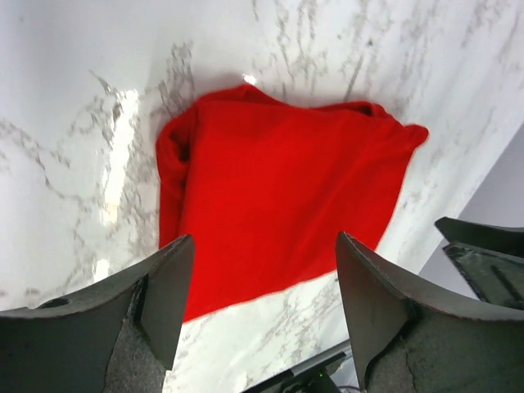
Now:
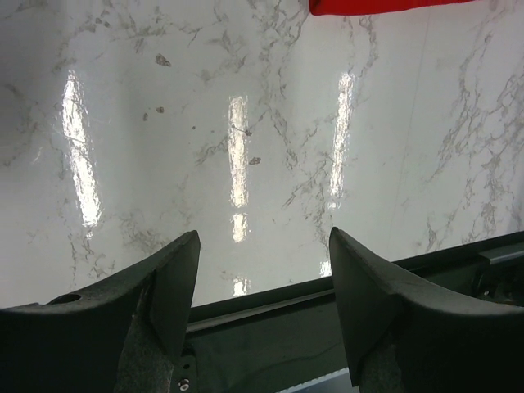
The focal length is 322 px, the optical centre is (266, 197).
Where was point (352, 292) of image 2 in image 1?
on the gripper
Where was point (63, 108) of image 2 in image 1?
out of view
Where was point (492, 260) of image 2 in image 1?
[295, 374]
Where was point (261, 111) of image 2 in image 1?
hidden
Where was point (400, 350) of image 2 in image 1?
on the gripper
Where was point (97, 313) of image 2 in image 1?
on the gripper
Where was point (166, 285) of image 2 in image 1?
on the gripper
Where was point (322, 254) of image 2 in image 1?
out of view
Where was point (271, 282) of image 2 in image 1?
out of view
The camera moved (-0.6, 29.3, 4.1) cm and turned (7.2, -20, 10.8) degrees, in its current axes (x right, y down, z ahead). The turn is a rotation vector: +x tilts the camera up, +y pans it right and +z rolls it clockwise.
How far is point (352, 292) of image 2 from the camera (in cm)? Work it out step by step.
Match in image 1: it moves with the camera, so can't triangulate
Depth ≈ 11.1 cm
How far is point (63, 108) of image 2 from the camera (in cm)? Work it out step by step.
Match in image 1: out of view, so can't triangulate
Depth ≈ 21.2 cm
